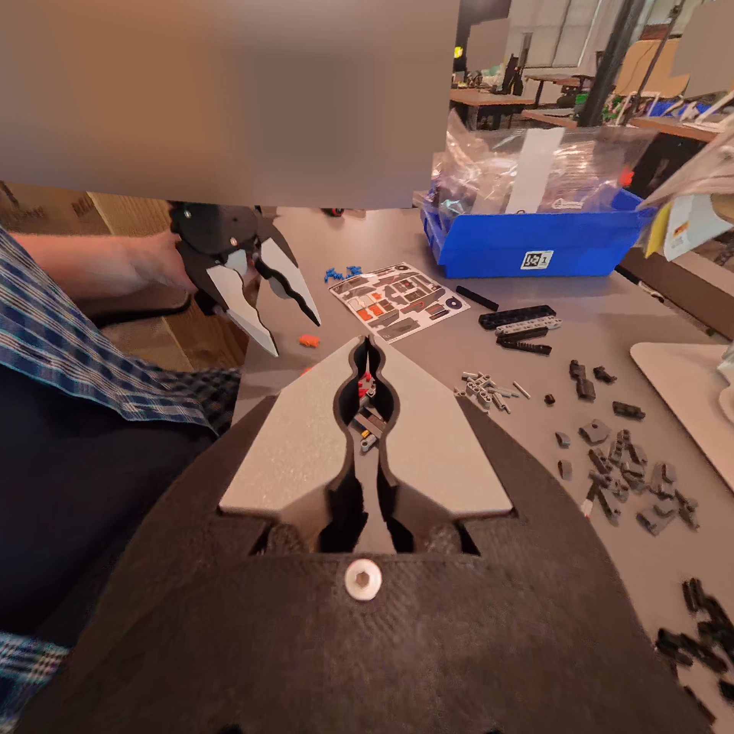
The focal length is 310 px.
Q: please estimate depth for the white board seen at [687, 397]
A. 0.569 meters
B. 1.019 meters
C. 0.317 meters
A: C. 0.317 meters
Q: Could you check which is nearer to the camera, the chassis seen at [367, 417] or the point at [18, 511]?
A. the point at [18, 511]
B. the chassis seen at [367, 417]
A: A. the point at [18, 511]
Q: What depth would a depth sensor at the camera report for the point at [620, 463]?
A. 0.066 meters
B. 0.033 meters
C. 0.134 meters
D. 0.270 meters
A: D. 0.270 meters
